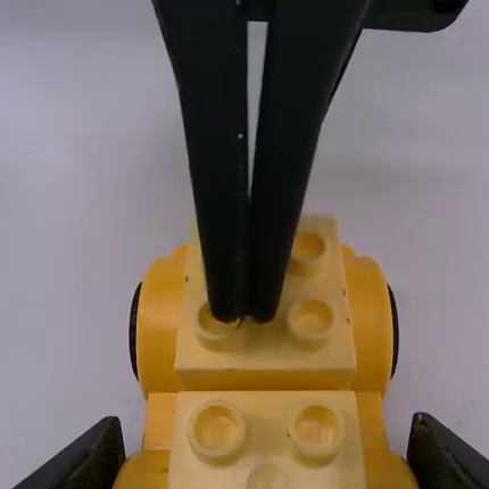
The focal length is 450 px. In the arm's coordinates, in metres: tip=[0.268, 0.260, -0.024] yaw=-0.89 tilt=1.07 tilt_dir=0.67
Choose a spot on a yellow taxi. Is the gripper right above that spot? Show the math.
Yellow taxi: at (264, 340)
Where the gripper would land: (268, 441)
Error right in the image ≈ -0.002 m
Error up in the image ≈ 0.010 m
Image right, in the arm's axes = (cos(yaw), sin(yaw)) = (cos(-0.89), sin(-0.89)) = (0.629, -0.777)
Image up, in the arm's axes = (-sin(yaw), cos(yaw)) = (0.777, 0.629)
Move = error right × image right + error up × image up = -0.002 × (0.629, -0.777) + 0.010 × (0.777, 0.629) = (0.007, 0.008) m
Goal = tip + move = (0.268, 0.260) + (0.007, 0.008) = (0.275, 0.268) m
Distance to move = √(0.007² + 0.008²) = 0.011 m
Lined up (within 0.02 m)? 0.011 < 0.02, so yes
